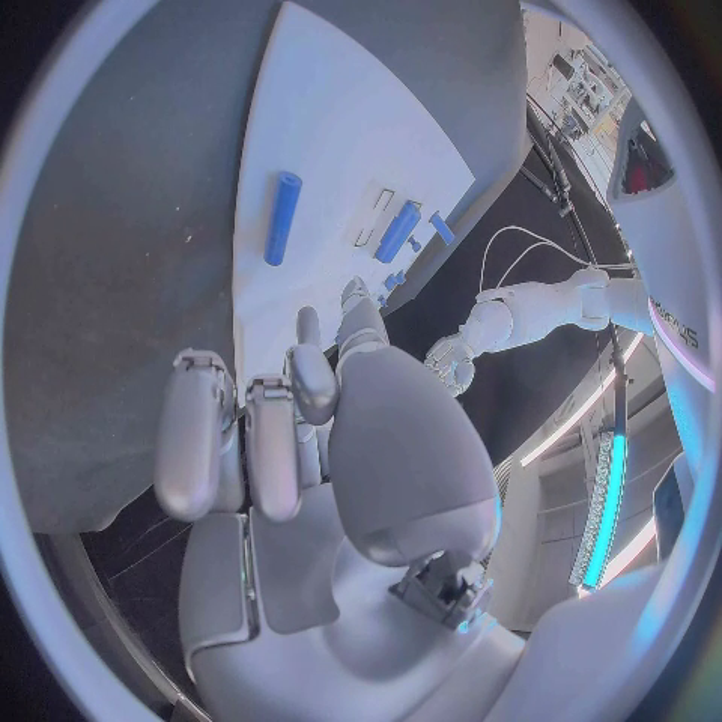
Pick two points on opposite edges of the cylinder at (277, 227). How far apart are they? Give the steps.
Real size ≈ 4.9 cm
Endpoints: (269, 263), (291, 174)
Size in pixels = √((291 − 269)² + (263 − 174)²) = 92 px
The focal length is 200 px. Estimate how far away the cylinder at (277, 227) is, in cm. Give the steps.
Depth = focal length × real size / size in pixels = 200 × 4.9 / 92 = 10.7 cm
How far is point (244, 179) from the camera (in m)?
0.081
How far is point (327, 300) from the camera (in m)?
0.260
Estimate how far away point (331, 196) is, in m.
0.133
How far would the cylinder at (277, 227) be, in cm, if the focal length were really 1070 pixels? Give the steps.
Depth = focal length × real size / size in pixels = 1070 × 4.9 / 92 = 57.0 cm
